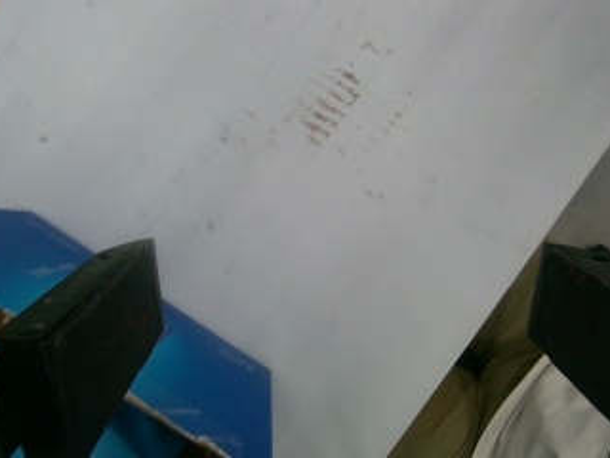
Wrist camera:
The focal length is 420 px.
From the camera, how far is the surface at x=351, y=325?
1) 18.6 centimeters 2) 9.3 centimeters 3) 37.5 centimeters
3)
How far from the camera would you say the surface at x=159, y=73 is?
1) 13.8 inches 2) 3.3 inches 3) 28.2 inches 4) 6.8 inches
1)
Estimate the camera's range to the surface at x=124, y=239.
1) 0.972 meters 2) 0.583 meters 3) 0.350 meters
3)
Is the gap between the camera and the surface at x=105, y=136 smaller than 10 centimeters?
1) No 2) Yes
1)
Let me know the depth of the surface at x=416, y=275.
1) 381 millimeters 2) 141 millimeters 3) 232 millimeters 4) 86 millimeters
1)
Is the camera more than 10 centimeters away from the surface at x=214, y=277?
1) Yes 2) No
1)
